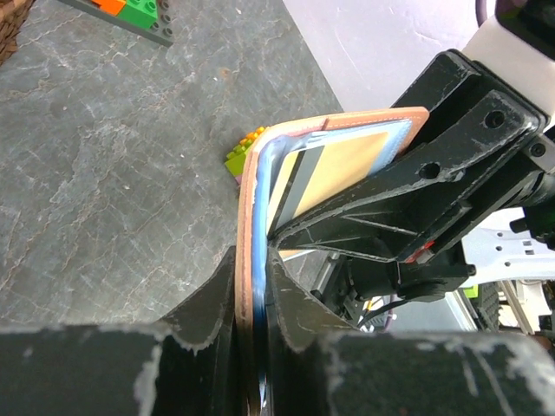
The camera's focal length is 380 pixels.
**Given the point at 412,256 and the point at 143,319, return the one closer to the camera.**
The point at 412,256

**Is the point at 331,243 or the point at 28,360 the nearer one?**
The point at 28,360

**Please identify which of the point at 55,58 and the point at 9,393 is nearest the camera.**
The point at 9,393

**Estimate how far from the lens the point at 96,162 is.**
11.2 inches

**Checking: how far is the point at 331,243 from the point at 412,256?**
2.0 inches

**I'm wondering how far the point at 28,360 is from the point at 143,319.**
10.6 inches

